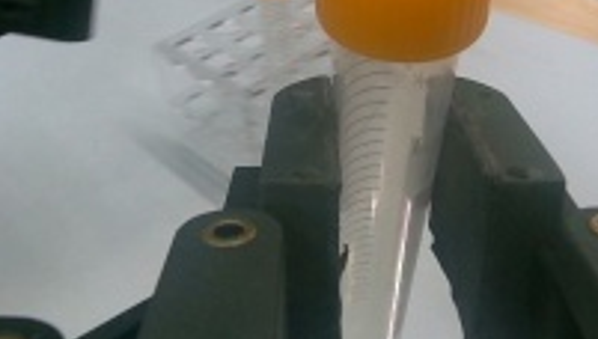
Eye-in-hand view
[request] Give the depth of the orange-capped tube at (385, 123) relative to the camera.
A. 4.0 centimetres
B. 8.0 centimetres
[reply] B.
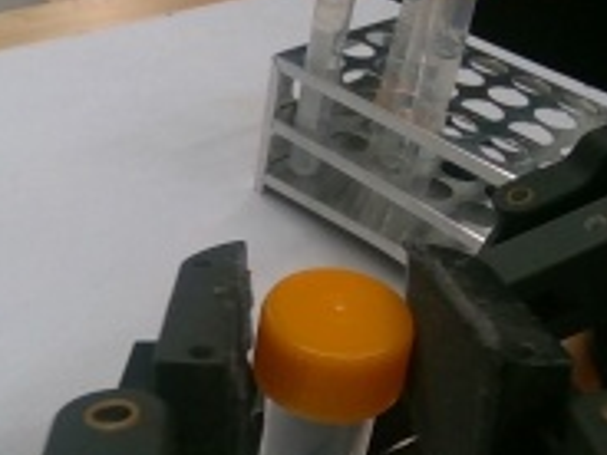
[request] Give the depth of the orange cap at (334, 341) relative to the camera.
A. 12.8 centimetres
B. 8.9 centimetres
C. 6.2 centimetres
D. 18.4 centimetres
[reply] B.
